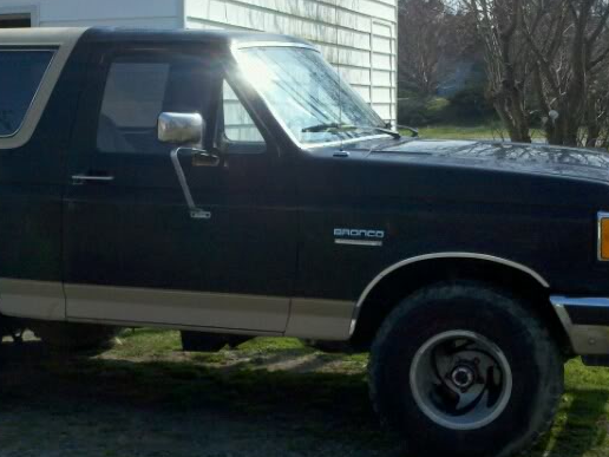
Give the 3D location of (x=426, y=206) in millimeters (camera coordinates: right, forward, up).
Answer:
(572, 5799, 106)

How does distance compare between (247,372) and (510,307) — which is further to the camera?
(247,372)

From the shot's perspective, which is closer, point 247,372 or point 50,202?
point 50,202

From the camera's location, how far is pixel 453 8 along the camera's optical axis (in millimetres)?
14884

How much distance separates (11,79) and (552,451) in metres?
3.45

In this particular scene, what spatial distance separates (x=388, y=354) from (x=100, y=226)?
165cm

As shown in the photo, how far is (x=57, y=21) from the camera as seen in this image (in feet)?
31.4

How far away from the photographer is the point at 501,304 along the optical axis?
18.7 ft

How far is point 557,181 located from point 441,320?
2.72ft

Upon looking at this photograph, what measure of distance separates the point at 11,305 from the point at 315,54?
92.1 inches

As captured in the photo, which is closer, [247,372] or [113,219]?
[113,219]

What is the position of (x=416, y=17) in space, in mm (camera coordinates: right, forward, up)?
(2070, 22889, 3935)

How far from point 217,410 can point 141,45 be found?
210cm

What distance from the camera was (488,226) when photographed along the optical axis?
572 centimetres

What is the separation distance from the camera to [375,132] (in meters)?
6.93

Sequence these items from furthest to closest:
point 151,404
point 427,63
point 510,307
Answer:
point 427,63
point 151,404
point 510,307

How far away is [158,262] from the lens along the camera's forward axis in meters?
6.20

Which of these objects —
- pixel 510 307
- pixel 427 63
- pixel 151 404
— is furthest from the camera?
pixel 427 63

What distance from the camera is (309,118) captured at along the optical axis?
6429 millimetres

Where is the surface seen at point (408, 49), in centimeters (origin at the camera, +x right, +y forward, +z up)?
(289, 3408, 497)

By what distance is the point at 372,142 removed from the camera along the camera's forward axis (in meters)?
6.58

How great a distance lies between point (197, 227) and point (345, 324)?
88cm

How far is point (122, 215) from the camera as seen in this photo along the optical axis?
625 cm
